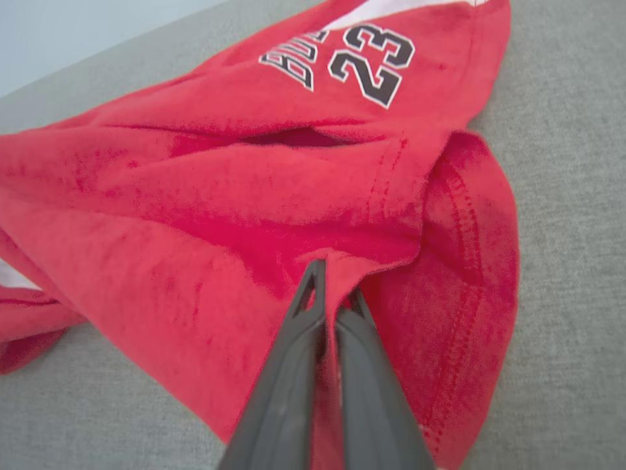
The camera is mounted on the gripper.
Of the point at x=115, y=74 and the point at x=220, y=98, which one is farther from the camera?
point at x=115, y=74
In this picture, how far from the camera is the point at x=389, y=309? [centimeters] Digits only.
11
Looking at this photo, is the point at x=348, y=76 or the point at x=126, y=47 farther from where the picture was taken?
point at x=126, y=47
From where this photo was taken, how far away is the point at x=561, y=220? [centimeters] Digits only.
11
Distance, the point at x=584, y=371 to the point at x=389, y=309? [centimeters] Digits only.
7
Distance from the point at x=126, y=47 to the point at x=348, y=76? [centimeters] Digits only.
30
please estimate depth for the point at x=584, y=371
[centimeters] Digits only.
9
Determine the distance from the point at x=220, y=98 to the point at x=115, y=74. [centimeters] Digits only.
22
